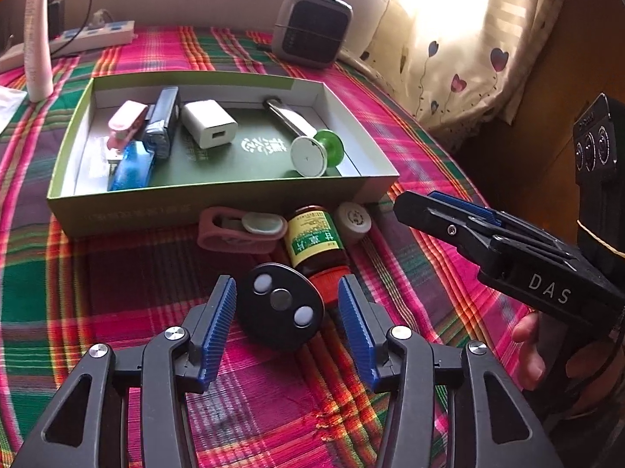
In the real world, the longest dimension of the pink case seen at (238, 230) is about 47 millimetres.
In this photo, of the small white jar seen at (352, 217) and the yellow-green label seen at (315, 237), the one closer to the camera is the yellow-green label.
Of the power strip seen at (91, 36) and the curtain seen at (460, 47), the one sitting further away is the curtain.
